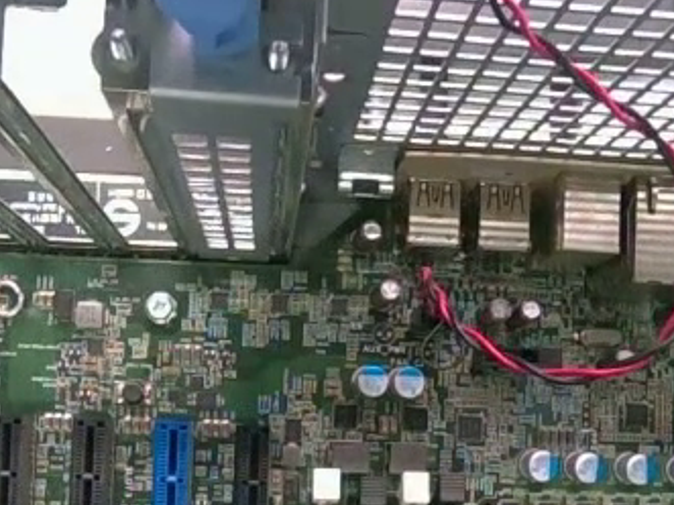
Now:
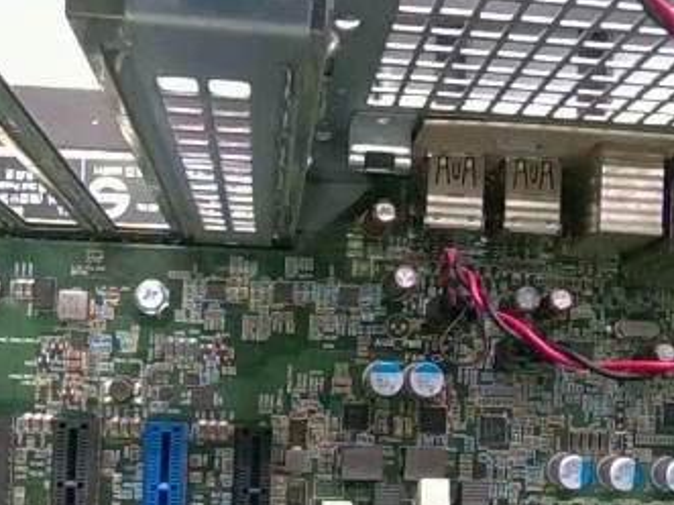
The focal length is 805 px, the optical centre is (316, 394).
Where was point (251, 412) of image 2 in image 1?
[251, 411]
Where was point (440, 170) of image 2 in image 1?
[421, 193]
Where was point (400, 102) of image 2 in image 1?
[384, 132]
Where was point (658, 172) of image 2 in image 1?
[615, 196]
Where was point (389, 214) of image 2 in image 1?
[376, 233]
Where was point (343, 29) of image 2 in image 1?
[330, 81]
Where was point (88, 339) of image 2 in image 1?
[103, 345]
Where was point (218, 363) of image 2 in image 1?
[221, 367]
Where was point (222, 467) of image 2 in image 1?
[225, 461]
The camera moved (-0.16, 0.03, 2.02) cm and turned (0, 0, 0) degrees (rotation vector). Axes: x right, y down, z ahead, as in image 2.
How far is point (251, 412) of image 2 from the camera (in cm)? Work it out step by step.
Match in image 1: (251, 411)
Lens distortion: small
Without the rotation = (251, 411) rotated by (0, 0, 0) degrees = (251, 411)
Parallax in y = 411 - 412 = -1 px, too small to triangulate
Estimated depth ~ 19.3 cm
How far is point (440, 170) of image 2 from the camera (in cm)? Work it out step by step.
Match in image 1: (421, 193)
Lens distortion: small
Without the rotation = (421, 193) rotated by (0, 0, 0) degrees = (421, 193)
Parallax in y = 193 - 170 = 23 px
Pixels from centre = 193 - 394 = -201 px
Depth = (focal length * move down - pixels from centre * move ahead) / parallax = (805 * 0.03 - (-201) * 2.02) / 23 = (24.15 - (-406.02)) / 23 = 430.17 / 23 = 18.7 cm
